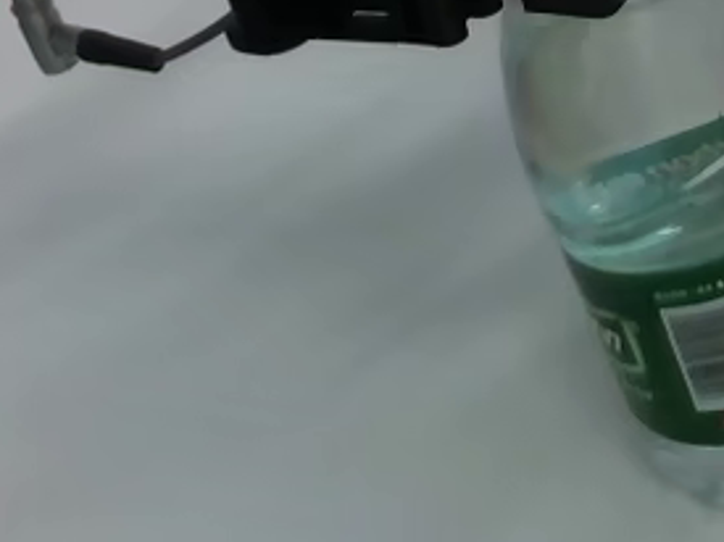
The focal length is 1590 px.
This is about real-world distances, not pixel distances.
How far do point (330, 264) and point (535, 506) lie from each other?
0.146 m

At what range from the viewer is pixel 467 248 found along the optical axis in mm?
489

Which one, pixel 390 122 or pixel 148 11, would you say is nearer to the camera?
pixel 390 122

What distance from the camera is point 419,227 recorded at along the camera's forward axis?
509mm

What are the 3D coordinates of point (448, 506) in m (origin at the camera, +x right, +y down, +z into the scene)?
(0.022, 0.060, 0.402)

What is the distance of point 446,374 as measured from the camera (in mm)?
444

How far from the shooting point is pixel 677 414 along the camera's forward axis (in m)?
0.346

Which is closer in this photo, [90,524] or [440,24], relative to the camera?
[440,24]

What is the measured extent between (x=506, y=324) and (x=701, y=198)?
0.486 ft

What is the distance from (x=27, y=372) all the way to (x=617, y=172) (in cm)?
27.5

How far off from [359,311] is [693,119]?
0.198m

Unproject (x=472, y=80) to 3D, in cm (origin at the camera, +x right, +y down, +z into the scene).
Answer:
(4.0, -6.8, 57.1)

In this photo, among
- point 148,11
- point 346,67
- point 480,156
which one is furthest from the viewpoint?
point 148,11

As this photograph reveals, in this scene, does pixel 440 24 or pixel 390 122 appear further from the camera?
pixel 390 122

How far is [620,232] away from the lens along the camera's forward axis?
0.318m

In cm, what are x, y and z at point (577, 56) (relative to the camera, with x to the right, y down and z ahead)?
(4.1, -4.1, 30.3)

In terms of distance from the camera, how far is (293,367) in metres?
0.476

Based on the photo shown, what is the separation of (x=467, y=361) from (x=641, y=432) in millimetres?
69

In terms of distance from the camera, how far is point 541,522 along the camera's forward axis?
1.264 ft

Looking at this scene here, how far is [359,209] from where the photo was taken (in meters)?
0.531

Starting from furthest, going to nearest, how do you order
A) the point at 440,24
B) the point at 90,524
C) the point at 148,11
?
1. the point at 148,11
2. the point at 90,524
3. the point at 440,24

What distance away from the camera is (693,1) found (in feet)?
0.972

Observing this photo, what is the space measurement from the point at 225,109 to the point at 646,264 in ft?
1.085
